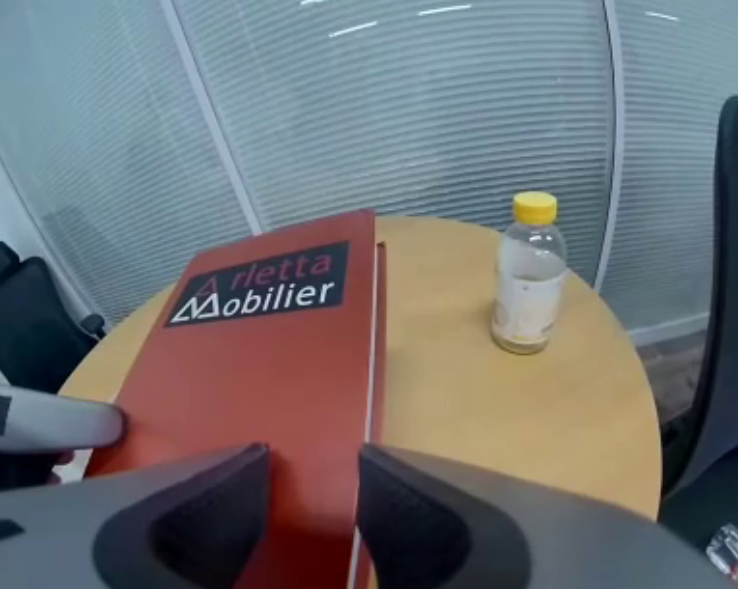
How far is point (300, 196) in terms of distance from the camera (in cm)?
80.6

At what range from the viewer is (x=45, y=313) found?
2.609ft

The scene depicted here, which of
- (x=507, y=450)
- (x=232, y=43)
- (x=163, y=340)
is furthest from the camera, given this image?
(x=232, y=43)

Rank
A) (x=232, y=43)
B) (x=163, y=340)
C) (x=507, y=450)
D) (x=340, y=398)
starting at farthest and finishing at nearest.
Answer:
(x=232, y=43) > (x=507, y=450) > (x=163, y=340) > (x=340, y=398)

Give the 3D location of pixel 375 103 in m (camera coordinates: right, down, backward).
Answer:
(0.032, -0.480, -0.667)

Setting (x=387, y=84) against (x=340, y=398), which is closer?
(x=340, y=398)

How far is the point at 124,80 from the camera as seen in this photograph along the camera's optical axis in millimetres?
553

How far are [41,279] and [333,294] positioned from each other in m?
1.54

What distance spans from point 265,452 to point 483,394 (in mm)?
252

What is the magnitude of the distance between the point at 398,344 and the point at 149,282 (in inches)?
43.38

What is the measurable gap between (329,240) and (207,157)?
0.80 meters

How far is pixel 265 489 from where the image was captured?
9.5cm

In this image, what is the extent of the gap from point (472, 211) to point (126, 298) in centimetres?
139.7

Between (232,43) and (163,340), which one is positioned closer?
(163,340)

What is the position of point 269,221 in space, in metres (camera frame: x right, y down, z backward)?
(-0.302, -0.230, -0.848)

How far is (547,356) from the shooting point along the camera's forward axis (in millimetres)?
311

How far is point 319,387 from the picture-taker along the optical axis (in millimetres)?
123

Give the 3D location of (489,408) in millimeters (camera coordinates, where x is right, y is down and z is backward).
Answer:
(121, 110, -276)

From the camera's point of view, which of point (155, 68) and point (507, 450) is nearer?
point (507, 450)

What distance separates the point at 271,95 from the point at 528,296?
29.51 inches

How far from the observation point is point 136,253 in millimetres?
891

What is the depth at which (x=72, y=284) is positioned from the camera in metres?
0.95

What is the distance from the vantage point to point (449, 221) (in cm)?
65.3
